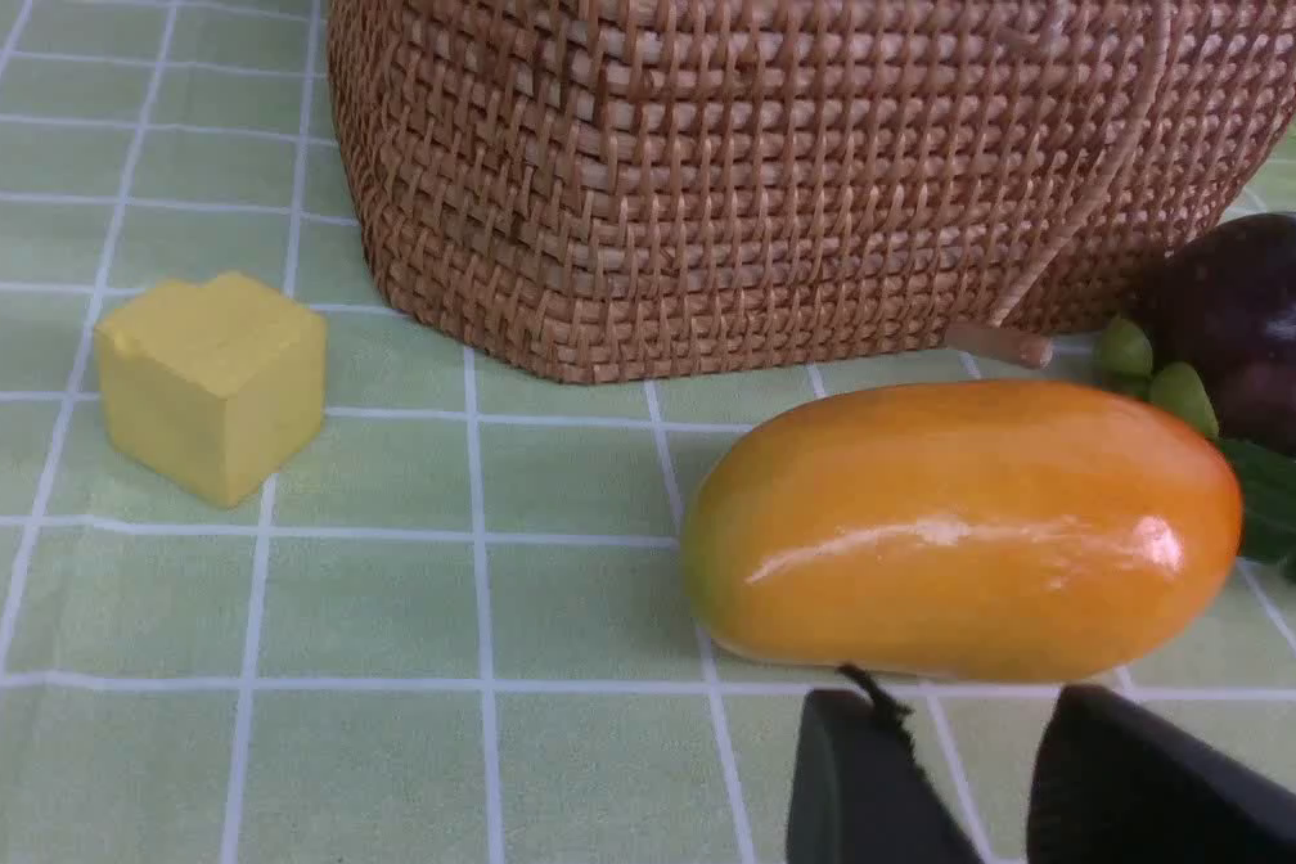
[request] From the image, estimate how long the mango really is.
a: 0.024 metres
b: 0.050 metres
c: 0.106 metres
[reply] c
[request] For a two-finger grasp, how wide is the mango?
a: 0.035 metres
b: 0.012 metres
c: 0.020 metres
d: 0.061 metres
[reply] d
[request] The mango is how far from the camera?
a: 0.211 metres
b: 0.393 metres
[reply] a
